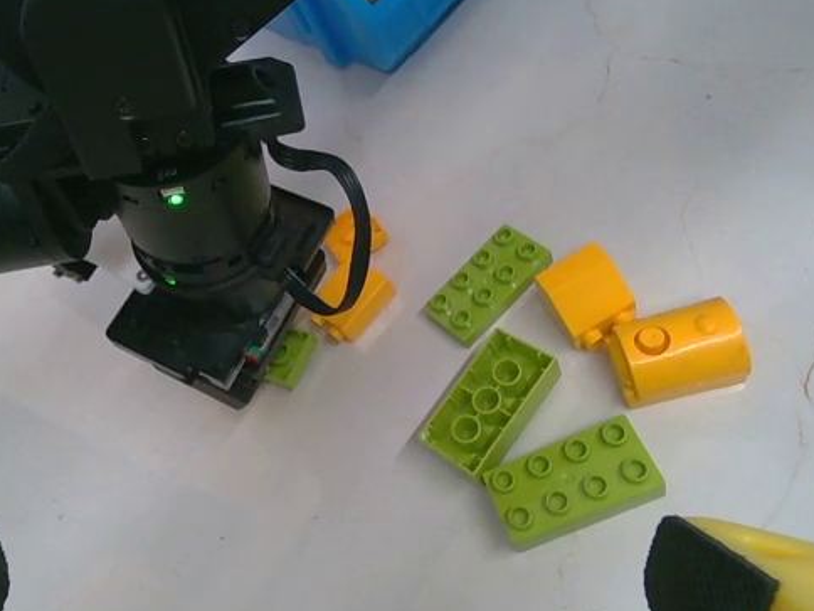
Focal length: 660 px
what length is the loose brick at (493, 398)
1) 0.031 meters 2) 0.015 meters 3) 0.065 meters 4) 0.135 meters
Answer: 3
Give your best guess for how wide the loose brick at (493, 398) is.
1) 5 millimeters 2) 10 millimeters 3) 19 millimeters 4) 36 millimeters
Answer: 4
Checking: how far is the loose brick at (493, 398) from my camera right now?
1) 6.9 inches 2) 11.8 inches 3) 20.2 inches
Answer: 2
